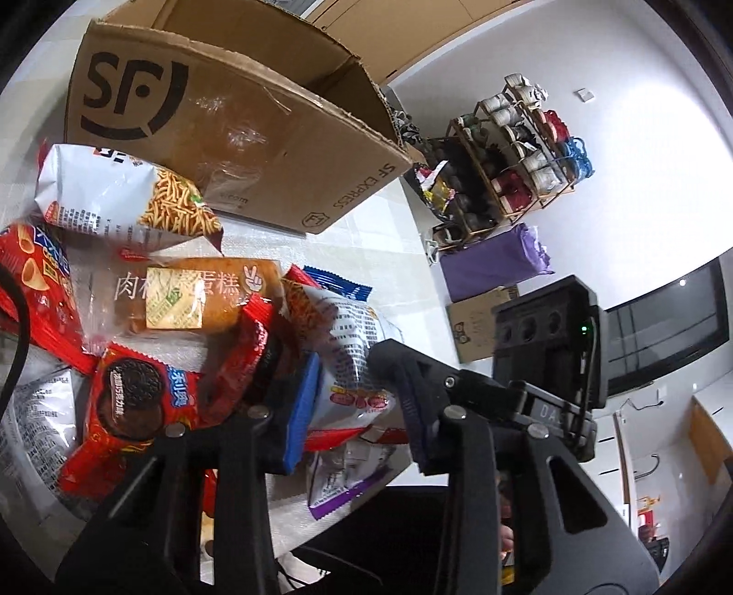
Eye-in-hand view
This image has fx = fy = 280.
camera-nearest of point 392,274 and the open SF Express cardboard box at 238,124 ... The open SF Express cardboard box at 238,124.
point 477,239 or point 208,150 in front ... Point 208,150.
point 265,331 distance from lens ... 5.4 inches.
